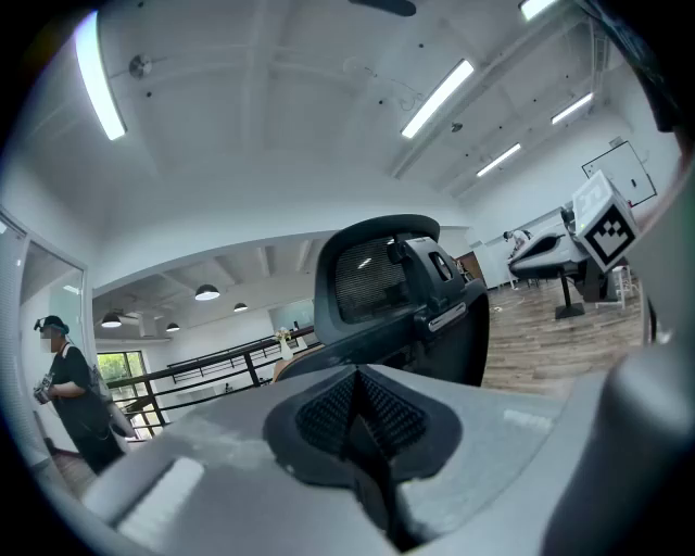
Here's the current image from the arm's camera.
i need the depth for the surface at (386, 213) 9 ft
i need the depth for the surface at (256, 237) 6 ft
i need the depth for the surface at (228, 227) 6 ft
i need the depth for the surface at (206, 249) 5 ft
